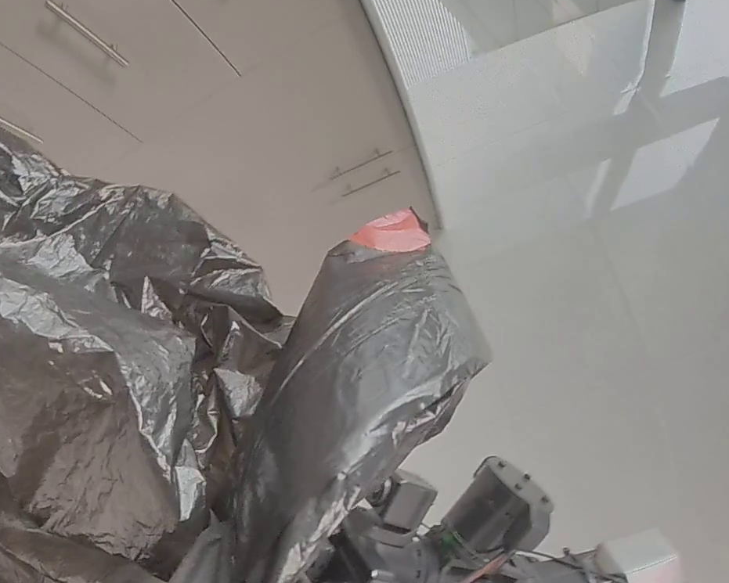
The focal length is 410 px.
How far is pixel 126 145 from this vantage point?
640mm

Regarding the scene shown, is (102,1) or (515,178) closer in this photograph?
(102,1)

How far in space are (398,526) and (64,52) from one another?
700 millimetres

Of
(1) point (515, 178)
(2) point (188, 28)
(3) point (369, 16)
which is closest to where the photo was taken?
(2) point (188, 28)

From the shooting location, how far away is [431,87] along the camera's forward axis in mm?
1461

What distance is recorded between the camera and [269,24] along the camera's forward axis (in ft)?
1.78

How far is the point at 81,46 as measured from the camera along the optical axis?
44.1 centimetres

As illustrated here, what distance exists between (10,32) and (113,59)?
16.0 centimetres

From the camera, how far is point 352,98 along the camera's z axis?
732 millimetres

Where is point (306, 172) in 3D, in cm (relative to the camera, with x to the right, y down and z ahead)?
(-11.9, -26.4, 88.5)

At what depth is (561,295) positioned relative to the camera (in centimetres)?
113.4

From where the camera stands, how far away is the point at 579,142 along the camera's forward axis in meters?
1.24

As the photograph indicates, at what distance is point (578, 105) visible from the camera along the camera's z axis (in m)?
1.28

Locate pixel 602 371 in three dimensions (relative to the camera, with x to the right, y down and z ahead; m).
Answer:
(0.635, 0.193, 1.040)

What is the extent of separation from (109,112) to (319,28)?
371mm

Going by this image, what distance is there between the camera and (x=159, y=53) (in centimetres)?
51.0

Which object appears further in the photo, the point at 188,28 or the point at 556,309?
the point at 556,309

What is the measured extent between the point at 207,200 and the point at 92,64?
418 mm

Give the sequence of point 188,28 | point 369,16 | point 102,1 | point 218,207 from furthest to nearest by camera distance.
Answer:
point 218,207 > point 369,16 > point 188,28 > point 102,1

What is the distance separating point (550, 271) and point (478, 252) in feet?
0.70

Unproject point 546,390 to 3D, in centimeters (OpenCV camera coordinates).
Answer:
(49.2, 24.8, 106.8)

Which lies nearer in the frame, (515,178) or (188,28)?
(188,28)

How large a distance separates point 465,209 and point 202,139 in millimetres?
844
